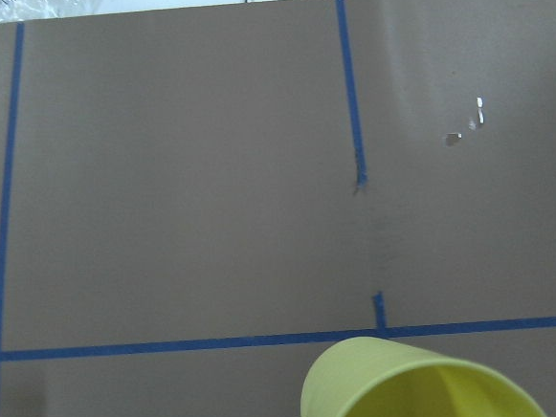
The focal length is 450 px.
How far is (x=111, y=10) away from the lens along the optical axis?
0.66m

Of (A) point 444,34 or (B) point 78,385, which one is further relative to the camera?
(A) point 444,34

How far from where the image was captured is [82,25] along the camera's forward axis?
55.0 centimetres

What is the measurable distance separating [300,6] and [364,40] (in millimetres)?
89

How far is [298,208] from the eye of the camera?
481 mm

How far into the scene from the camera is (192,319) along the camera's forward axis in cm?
45.8

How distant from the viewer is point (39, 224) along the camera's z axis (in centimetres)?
49.1

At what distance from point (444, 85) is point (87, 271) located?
0.45 metres

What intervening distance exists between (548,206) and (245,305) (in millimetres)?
336

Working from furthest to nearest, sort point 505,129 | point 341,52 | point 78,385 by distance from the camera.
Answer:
point 341,52 → point 505,129 → point 78,385

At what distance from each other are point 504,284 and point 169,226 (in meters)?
0.35

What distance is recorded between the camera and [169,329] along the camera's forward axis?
0.46 m

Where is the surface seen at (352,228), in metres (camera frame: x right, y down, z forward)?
(0.079, 0.021, 0.474)

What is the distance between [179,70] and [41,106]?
0.552 ft

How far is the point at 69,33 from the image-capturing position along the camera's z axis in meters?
0.55

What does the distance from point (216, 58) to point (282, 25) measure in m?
0.09

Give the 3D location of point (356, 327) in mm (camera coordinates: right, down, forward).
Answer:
(79, 121, 450)

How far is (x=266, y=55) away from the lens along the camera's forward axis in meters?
0.53

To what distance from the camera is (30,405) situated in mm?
446

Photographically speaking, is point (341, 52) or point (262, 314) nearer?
point (262, 314)

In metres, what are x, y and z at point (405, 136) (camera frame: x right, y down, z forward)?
(0.141, -0.080, 0.495)

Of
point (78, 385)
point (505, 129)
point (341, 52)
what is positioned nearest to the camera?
point (78, 385)

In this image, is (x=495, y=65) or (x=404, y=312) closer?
(x=404, y=312)
